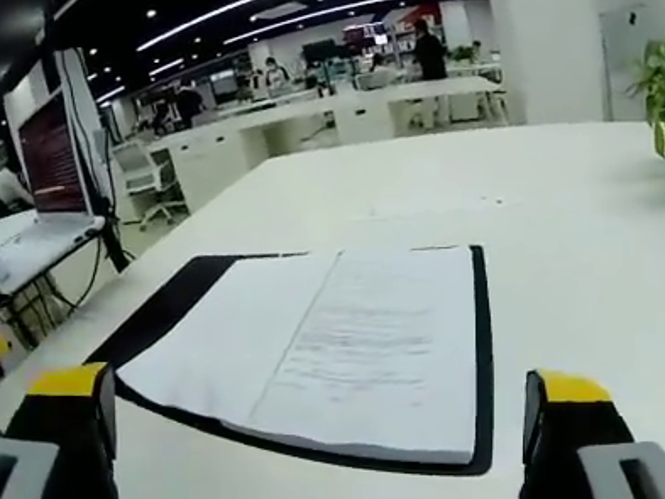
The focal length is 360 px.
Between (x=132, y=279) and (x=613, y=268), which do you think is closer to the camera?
(x=613, y=268)

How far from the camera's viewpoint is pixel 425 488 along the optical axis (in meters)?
0.205

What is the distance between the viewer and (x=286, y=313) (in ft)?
1.353

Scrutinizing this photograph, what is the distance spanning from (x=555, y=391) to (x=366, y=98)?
8.635 ft

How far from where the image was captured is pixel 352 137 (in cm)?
240.8

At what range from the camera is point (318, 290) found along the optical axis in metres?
0.440

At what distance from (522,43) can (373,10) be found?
4.379 metres

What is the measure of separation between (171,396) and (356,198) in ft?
1.688

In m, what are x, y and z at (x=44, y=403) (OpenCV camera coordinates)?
(-0.078, 0.045, 0.068)

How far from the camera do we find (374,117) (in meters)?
2.302

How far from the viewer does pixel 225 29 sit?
5.066 m

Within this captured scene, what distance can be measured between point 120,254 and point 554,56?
2.903 m

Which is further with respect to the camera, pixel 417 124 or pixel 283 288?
pixel 417 124

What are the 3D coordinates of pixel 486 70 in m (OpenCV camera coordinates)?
(2.175, -2.425, 4.171)

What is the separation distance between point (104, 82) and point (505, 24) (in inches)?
220.82

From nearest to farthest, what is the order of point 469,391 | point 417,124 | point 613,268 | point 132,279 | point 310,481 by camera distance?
1. point 310,481
2. point 469,391
3. point 613,268
4. point 132,279
5. point 417,124

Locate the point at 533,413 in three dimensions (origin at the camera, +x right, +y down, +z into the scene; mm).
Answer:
(62, 51, 89)

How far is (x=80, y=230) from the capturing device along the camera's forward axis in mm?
489

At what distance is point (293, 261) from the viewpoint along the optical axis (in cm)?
52.6

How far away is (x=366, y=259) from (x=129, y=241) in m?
3.072

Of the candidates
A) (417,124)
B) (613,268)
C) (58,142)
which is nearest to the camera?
(613,268)

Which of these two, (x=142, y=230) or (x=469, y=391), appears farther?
(x=142, y=230)

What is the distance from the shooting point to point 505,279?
0.385 m
